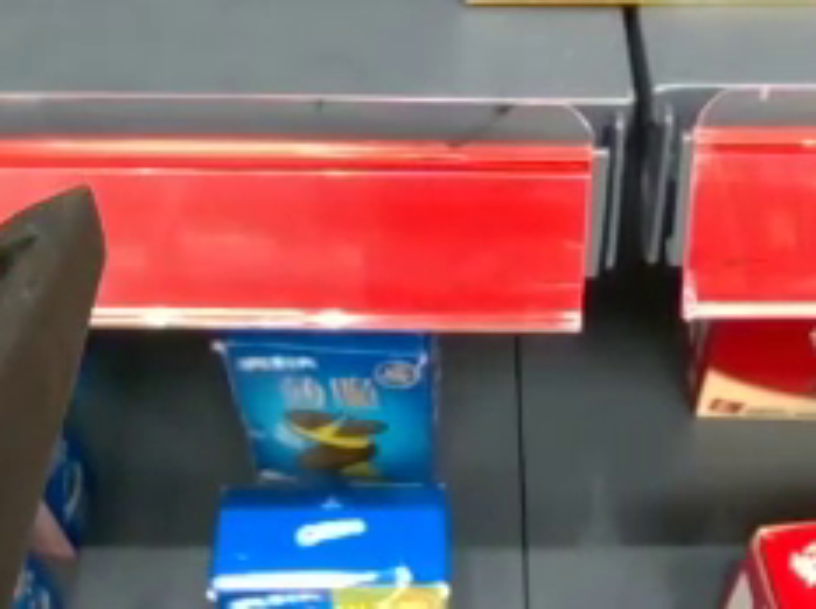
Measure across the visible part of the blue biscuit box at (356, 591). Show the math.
Real size ≈ 9.6 cm
Endpoints: (211, 591), (446, 591)
Size in pixels = 446 − 211 = 235 px
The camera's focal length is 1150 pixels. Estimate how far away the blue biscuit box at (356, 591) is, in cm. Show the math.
Depth = focal length × real size ÷ size in pixels = 1150 × 9.6 ÷ 235 = 47.0 cm
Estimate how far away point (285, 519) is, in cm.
48.3
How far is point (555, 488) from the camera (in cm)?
62.1
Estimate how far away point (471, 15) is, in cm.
24.7
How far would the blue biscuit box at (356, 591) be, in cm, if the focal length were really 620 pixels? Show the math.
Depth = focal length × real size ÷ size in pixels = 620 × 9.6 ÷ 235 = 25.3 cm
